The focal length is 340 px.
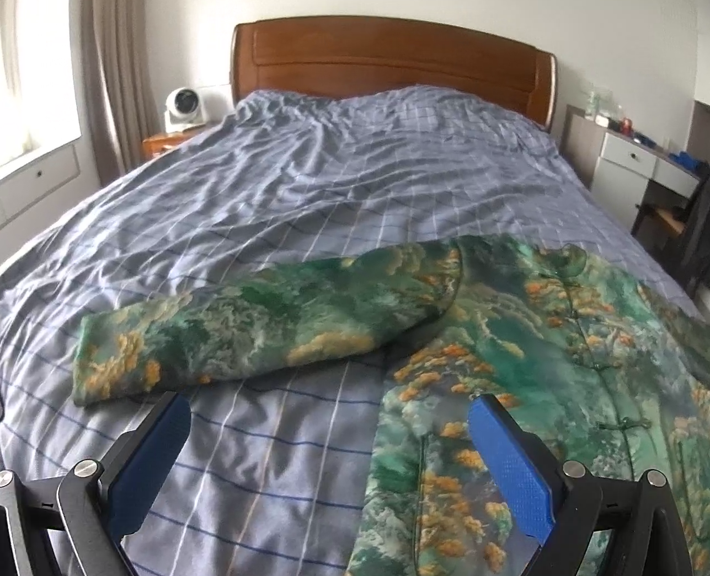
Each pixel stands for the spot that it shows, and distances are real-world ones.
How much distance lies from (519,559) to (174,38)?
2.711 meters

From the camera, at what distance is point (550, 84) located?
4.752 ft

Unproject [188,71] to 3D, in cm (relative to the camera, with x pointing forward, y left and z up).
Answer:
(174.9, 107.6, 147.6)

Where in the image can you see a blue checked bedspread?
(309,200)

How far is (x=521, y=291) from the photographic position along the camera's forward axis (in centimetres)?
46.2

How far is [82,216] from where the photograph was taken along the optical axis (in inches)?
23.83

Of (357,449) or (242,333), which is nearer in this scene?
(357,449)

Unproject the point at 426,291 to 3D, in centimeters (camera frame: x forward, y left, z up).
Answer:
(41.9, -9.0, -0.4)

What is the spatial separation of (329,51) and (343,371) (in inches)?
71.51

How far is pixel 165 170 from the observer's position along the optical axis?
777 millimetres

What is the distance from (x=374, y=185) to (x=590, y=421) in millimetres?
651

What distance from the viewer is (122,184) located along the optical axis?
0.738 meters

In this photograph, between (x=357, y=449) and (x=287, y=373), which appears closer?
(x=357, y=449)

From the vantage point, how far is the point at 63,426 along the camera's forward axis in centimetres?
23.1

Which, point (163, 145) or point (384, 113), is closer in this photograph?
point (384, 113)

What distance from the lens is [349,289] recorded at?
0.419 m

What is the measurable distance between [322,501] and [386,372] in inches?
5.94

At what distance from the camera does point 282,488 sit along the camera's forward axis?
24.0 centimetres
